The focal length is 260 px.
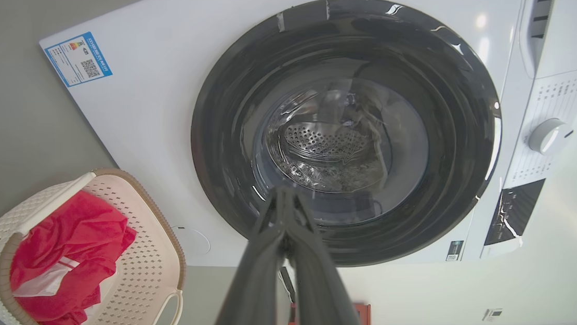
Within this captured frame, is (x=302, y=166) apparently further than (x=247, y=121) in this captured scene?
Yes

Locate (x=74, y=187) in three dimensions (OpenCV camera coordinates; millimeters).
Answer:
(-275, 33, 316)

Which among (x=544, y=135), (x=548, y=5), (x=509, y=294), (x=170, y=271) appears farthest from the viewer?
(x=509, y=294)

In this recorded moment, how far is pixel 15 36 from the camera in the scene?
370 millimetres

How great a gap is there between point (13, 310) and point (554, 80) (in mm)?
689

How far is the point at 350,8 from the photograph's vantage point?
0.909 feet

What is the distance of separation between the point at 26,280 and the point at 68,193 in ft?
0.44

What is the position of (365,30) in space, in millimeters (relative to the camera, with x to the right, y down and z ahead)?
(89, -153, 288)

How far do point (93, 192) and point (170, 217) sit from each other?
188 millimetres

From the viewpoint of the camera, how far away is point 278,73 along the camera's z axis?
0.34 m

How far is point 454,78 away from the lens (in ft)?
0.99

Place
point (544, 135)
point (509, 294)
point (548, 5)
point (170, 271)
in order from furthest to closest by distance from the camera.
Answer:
point (509, 294) > point (170, 271) > point (544, 135) > point (548, 5)

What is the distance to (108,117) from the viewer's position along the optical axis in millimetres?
441

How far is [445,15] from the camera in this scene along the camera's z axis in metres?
0.28

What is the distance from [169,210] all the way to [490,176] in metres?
0.60

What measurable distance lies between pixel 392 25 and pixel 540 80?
22.6cm

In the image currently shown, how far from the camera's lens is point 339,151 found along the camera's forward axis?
464 mm

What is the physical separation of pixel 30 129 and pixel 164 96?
22.2cm

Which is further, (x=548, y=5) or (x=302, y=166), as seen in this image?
(x=302, y=166)

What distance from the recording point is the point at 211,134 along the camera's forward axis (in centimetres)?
40.2

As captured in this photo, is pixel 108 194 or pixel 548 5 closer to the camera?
pixel 548 5

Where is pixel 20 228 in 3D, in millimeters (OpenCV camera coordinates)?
(-288, 71, 258)

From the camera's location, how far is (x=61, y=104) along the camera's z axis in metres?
0.43
